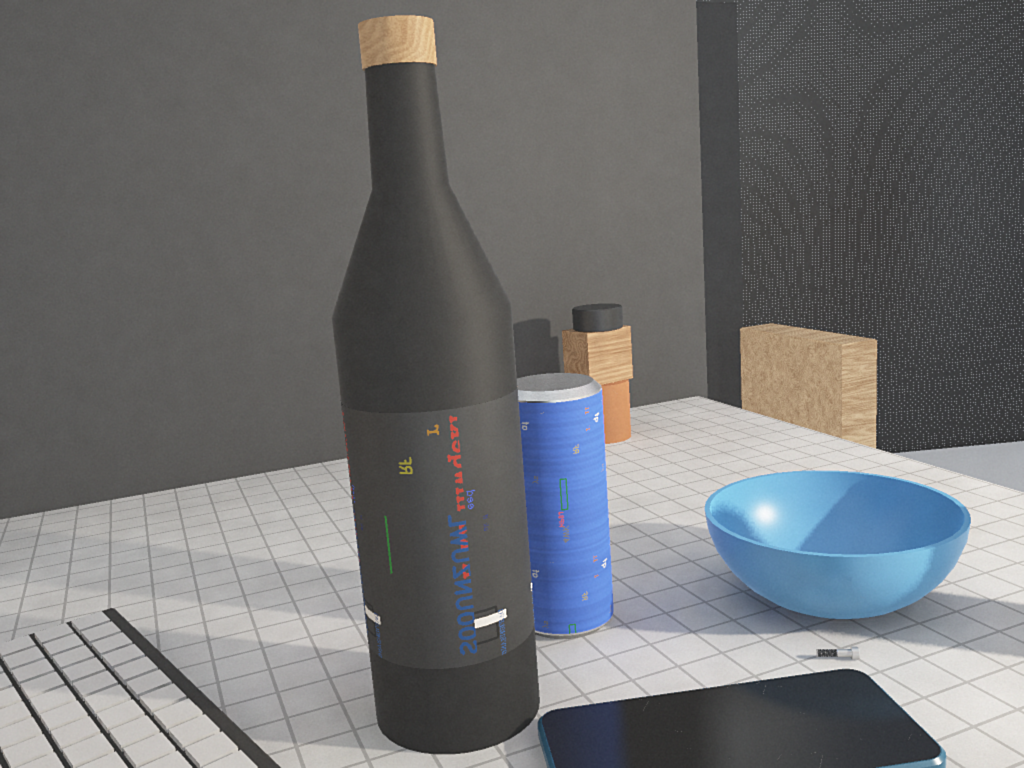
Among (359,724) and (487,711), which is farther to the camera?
(359,724)

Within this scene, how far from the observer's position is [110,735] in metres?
0.397

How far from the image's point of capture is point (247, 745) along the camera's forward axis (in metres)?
0.383

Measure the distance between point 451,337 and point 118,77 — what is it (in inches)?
20.87

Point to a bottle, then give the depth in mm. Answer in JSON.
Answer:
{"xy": [432, 431], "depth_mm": 362}

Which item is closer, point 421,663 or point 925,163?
point 421,663

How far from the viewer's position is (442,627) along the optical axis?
0.378 m

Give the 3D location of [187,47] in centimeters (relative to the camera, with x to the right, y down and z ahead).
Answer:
(-26.6, -27.6, 75.2)

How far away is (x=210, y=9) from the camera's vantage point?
75.4 cm

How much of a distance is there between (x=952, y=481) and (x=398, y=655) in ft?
1.562

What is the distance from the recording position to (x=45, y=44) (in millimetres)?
712

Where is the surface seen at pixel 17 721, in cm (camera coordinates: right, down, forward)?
(-22.2, 15.1, 41.1)

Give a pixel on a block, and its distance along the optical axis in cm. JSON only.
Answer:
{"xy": [599, 354], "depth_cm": 83.1}

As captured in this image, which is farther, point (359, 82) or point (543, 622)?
point (359, 82)

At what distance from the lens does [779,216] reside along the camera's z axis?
10.228 feet

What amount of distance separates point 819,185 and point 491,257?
2523mm

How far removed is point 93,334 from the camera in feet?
2.489

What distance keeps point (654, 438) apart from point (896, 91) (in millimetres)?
2700

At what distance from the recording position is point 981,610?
0.481 metres
